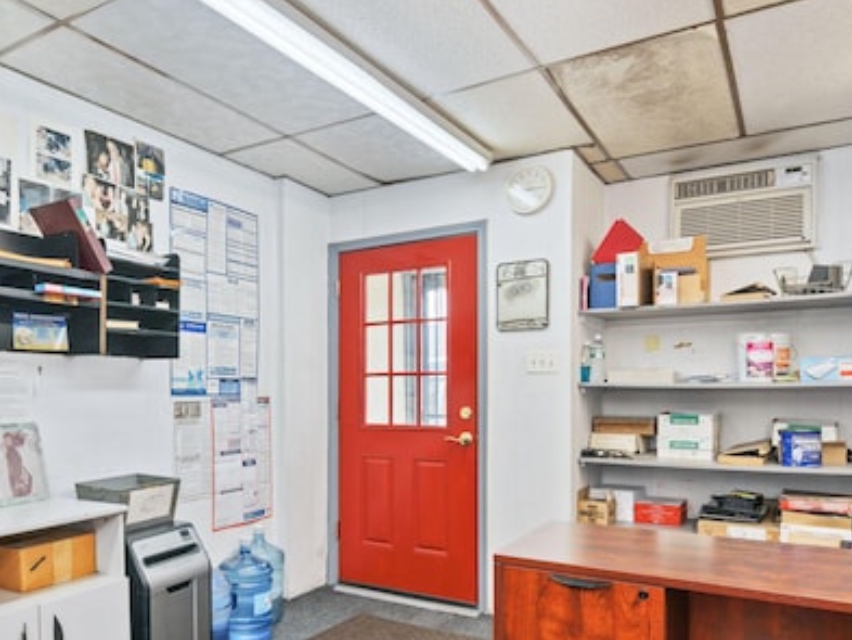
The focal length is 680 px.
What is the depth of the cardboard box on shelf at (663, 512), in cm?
370.5
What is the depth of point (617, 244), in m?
3.840
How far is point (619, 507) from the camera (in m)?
3.824
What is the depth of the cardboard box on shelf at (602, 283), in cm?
381.2
